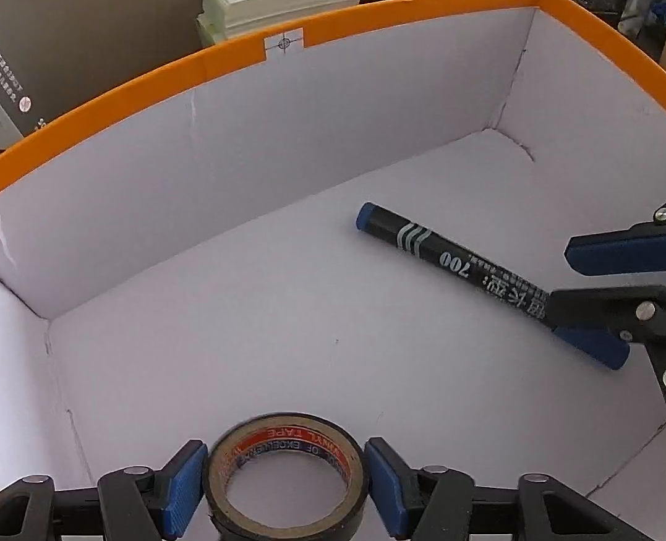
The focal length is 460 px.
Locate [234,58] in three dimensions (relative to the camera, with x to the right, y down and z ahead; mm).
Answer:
(-32, -75, 146)

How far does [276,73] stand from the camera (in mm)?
160

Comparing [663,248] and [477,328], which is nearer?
[663,248]

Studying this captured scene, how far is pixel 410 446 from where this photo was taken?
0.574ft

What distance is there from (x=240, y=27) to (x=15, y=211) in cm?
17.5

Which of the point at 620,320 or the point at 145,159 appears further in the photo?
the point at 145,159

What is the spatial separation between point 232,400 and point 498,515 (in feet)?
0.411

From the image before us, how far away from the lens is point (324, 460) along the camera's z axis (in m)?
0.167

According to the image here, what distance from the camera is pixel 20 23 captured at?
0.208 meters

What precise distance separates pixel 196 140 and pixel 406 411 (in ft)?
0.447

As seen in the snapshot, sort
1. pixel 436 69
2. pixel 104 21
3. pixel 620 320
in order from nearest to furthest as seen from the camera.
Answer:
pixel 620 320, pixel 436 69, pixel 104 21

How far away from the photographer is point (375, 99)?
7.77 inches

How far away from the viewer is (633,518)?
15.2cm

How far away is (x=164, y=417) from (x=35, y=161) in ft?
0.380

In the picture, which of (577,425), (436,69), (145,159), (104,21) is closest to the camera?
(145,159)

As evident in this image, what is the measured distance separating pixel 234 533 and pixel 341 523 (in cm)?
3.0

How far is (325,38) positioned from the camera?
158 millimetres

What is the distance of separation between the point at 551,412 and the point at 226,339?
0.487ft

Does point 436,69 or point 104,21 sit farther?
point 104,21

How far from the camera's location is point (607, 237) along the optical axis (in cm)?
16.0

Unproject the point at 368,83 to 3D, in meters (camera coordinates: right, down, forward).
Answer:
(0.017, -0.081, 0.187)

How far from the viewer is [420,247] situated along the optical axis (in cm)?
20.8

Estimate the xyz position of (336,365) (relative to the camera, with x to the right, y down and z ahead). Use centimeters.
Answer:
(0.1, 4.0, 19.2)
